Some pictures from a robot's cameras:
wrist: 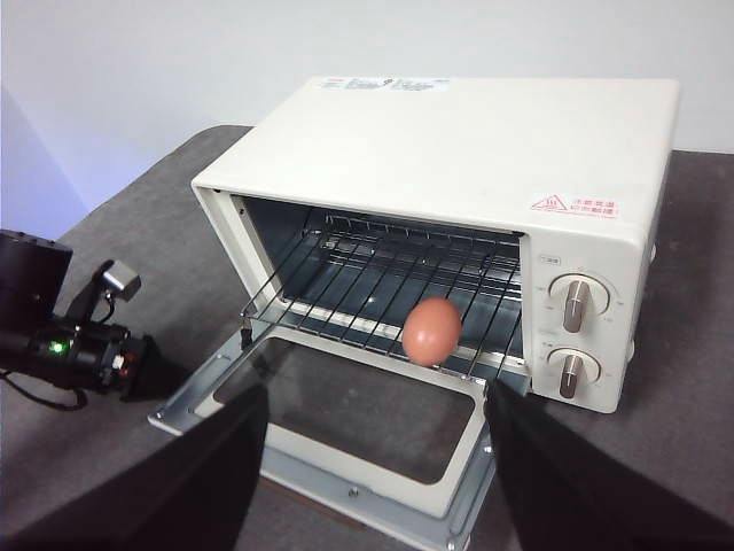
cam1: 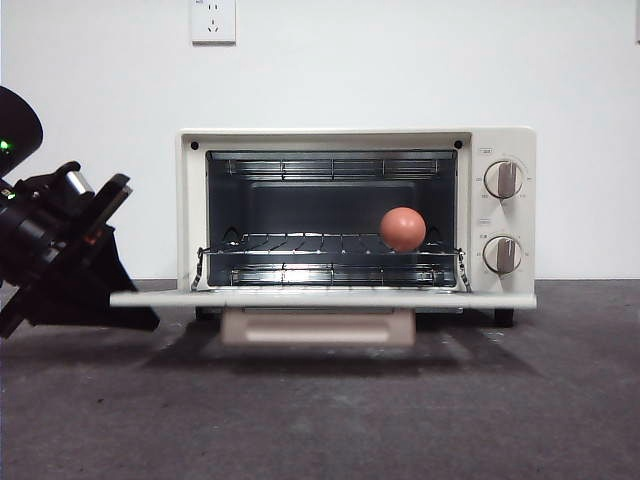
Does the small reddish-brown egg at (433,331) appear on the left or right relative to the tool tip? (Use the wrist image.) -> right
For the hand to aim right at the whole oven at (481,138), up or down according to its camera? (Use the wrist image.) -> up
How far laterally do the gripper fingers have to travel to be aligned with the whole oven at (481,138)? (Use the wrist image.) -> right: 8.2cm
